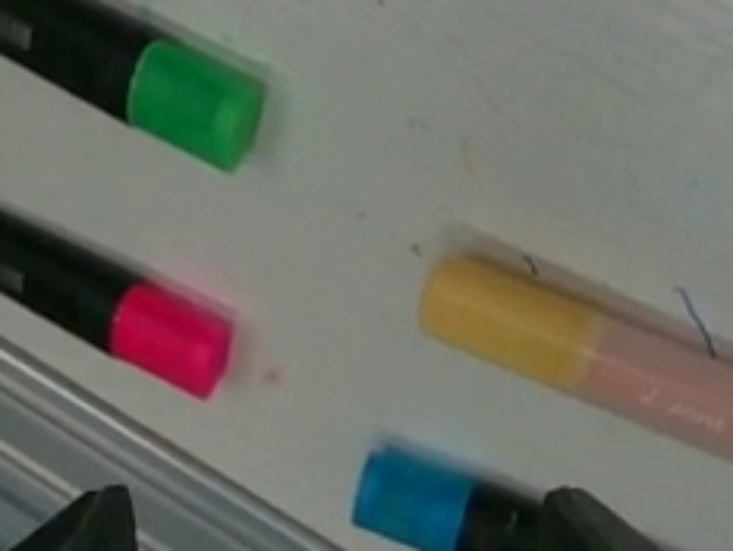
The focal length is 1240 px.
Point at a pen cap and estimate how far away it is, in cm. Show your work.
Location: (533, 332)
Edge pixels: (425, 286), (588, 352)
Span in the image = √((588 - 425)² + (352 - 286)²) = 176 px
Actual span ≈ 4.4 cm
Depth = focal length × actual span / span in the image = 1240 × 4.4 / 176 = 31.0 cm
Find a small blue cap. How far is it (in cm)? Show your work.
Location: (407, 492)
Edge pixels: (358, 478), (461, 519)
Span in the image = √((461 - 358)² + (519 - 478)²) = 111 px
Actual span ≈ 3.2 cm
Depth = focal length × actual span / span in the image = 1240 × 3.2 / 111 = 35.7 cm
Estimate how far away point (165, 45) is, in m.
0.327
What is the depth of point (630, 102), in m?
0.288
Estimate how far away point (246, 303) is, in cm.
36.5
